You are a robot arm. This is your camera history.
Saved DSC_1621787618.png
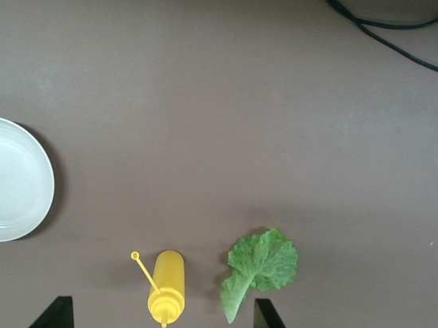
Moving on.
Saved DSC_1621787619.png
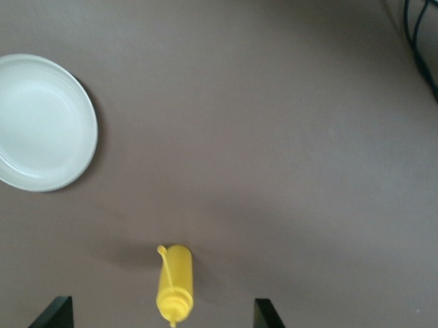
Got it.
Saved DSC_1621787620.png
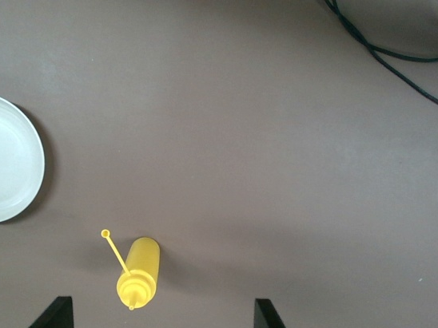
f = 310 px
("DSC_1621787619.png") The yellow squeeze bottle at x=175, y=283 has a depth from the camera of 412 mm.
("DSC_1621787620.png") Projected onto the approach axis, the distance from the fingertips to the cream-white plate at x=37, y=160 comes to 322 mm.
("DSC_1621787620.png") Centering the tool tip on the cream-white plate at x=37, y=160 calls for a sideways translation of 216 mm left.
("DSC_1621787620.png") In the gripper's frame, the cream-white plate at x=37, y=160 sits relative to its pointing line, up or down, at 74 mm up.
